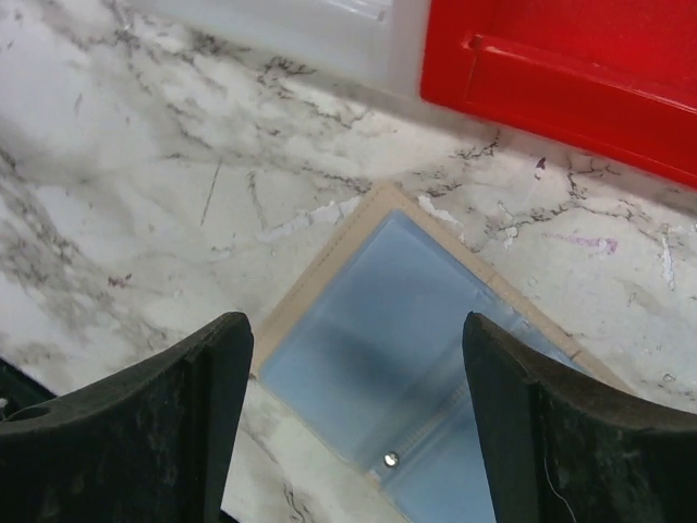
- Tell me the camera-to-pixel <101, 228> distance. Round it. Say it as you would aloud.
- twenty-four centimetres
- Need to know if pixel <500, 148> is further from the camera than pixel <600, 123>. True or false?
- true
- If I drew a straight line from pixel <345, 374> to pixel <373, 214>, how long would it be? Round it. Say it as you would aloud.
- seven centimetres
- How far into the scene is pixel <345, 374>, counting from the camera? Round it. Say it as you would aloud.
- twenty-one centimetres
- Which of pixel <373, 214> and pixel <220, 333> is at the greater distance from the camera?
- pixel <373, 214>
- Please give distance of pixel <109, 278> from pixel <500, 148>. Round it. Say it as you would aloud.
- nineteen centimetres
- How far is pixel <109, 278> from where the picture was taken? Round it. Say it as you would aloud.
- twenty-four centimetres
